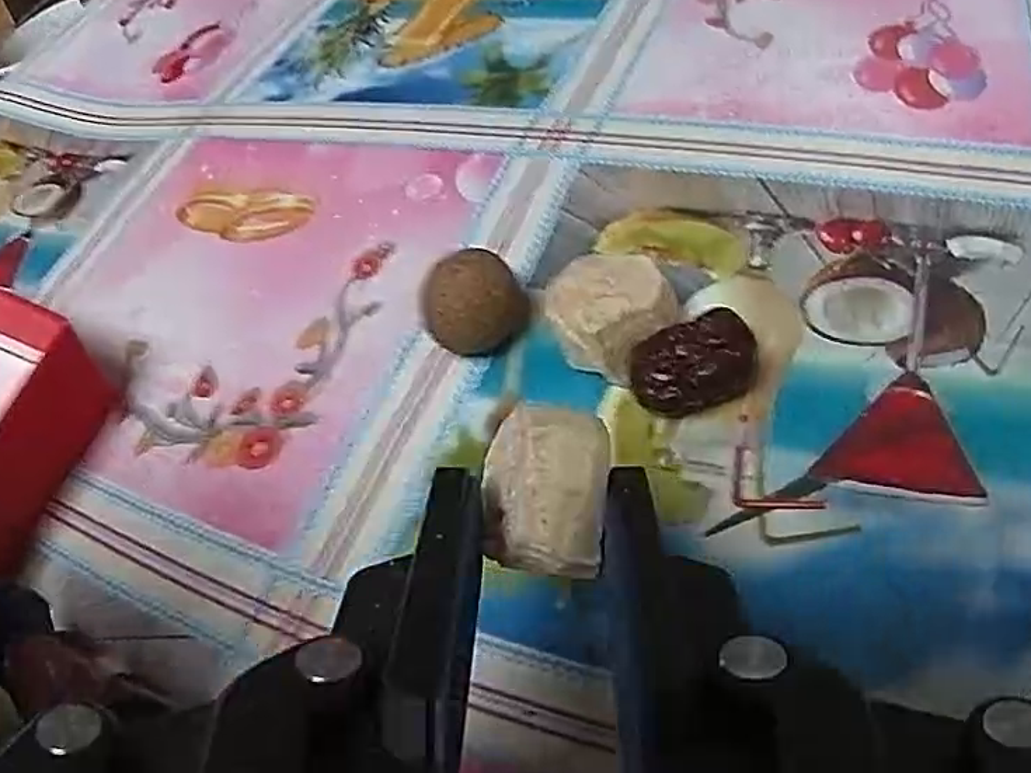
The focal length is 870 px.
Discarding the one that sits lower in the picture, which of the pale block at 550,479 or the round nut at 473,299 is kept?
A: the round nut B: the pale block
A
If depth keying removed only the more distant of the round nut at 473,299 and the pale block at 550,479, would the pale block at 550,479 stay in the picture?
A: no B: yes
B
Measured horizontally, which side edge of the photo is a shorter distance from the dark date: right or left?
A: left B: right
B
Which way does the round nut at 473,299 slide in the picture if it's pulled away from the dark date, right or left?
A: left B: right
A
